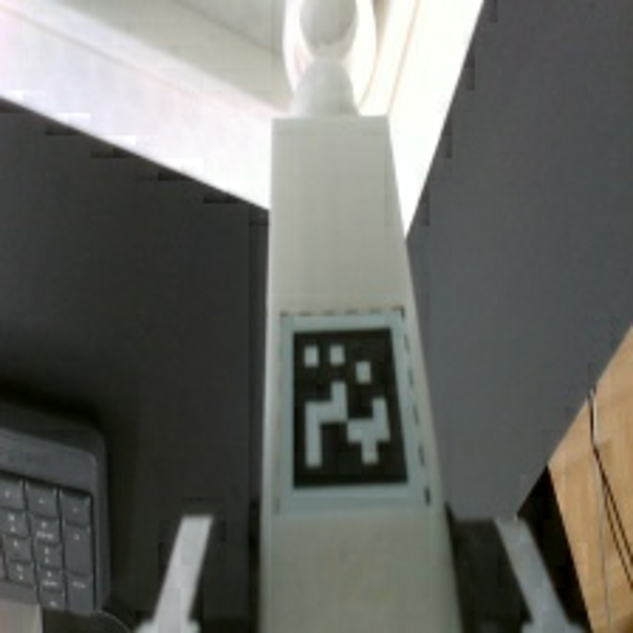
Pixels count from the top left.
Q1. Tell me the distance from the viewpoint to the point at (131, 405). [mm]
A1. 269mm

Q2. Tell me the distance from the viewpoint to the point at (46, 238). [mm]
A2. 221mm

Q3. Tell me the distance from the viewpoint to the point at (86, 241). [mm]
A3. 222mm

